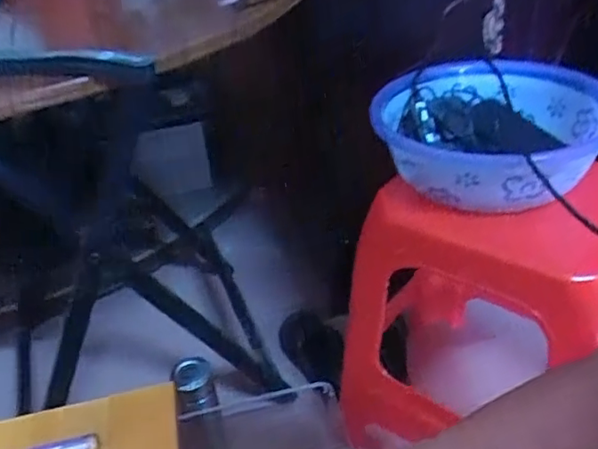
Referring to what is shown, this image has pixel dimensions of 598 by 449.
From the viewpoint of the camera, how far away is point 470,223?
2.377ft

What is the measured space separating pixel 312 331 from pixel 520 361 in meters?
0.477

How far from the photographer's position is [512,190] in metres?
0.684

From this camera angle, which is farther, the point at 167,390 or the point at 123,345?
the point at 123,345

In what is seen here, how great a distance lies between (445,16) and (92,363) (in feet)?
3.183

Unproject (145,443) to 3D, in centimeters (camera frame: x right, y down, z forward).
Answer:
(-12.5, 17.8, 47.1)

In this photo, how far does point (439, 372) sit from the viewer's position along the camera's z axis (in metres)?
1.303

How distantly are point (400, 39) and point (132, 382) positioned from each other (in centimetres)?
88.7

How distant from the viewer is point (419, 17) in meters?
1.003

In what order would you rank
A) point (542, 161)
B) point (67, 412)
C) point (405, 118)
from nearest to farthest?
point (67, 412) < point (542, 161) < point (405, 118)

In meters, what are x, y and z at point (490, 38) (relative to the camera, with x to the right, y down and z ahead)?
(0.336, -0.326, 1.037)

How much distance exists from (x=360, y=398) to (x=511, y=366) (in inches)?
18.87

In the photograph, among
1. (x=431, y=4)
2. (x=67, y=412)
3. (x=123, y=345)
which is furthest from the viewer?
(x=123, y=345)

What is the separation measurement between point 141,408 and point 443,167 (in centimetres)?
43.0

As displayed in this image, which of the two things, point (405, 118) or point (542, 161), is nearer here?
point (542, 161)

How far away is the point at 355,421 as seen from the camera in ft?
3.458

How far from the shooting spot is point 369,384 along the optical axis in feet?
3.422

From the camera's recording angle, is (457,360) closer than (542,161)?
No

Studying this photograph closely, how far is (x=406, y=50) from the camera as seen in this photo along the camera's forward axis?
1.059m

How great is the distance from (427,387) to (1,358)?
948mm

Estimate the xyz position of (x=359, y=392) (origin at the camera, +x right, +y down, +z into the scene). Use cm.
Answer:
(10.8, 30.0, 104.6)

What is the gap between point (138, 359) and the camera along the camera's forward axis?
4.100 ft

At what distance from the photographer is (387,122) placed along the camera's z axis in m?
0.838
